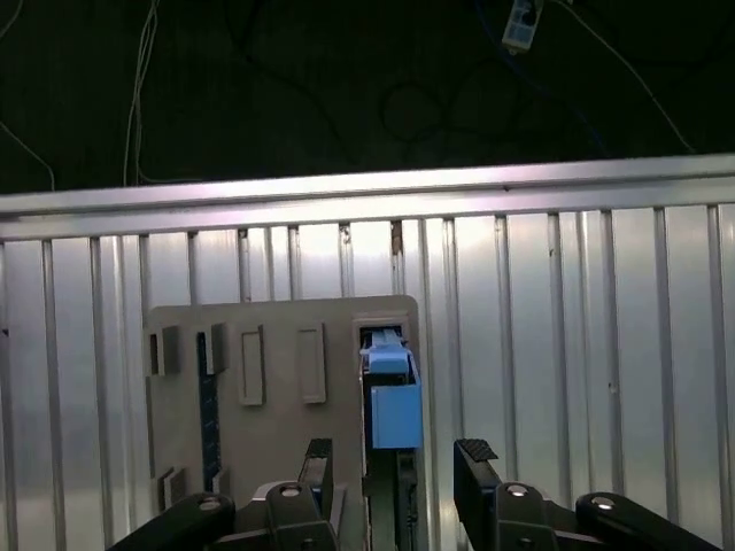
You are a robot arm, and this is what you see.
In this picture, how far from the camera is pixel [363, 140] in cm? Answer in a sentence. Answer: It's roughly 115.2 centimeters from the lens.
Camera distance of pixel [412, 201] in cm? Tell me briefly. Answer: 34.9 centimeters from the camera.
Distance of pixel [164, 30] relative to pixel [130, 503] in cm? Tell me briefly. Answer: Roughly 123.4 centimeters in a straight line.
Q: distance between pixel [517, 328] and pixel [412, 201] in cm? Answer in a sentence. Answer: That's roughly 12.5 centimeters.
